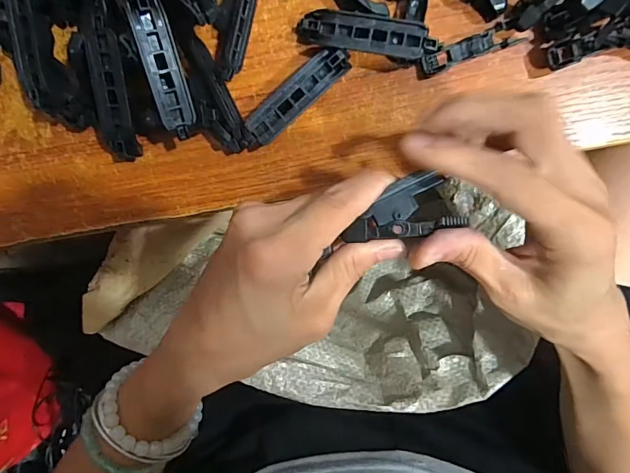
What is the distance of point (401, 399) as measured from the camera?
0.33 metres

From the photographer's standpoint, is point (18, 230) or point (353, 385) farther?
point (353, 385)

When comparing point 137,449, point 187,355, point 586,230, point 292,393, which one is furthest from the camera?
point 292,393

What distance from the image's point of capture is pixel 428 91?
245 mm

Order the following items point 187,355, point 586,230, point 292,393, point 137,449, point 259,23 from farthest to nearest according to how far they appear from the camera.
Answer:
point 292,393 → point 259,23 → point 137,449 → point 187,355 → point 586,230

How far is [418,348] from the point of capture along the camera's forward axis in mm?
366

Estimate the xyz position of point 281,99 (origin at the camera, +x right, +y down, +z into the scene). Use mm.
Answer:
(-19, -77, 236)

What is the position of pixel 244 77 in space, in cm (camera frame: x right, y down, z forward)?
(-4.2, -9.4, 25.0)

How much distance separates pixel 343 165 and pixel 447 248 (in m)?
0.09

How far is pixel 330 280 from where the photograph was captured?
0.19m

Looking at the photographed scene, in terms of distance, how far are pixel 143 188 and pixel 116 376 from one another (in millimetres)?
114

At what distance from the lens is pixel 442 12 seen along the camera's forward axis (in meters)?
0.24

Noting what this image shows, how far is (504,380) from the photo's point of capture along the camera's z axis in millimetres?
328

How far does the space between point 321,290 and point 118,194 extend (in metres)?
0.16

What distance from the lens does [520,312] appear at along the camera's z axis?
190 millimetres

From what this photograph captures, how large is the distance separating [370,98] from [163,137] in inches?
5.04

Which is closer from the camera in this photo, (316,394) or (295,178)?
(295,178)

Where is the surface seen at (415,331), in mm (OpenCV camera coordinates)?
(88, 84, 373)

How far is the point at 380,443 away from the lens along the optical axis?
13.20 inches

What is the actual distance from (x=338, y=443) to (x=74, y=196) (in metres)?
0.27

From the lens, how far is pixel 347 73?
24.6cm

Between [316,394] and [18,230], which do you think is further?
[316,394]

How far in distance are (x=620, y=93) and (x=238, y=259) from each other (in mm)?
231
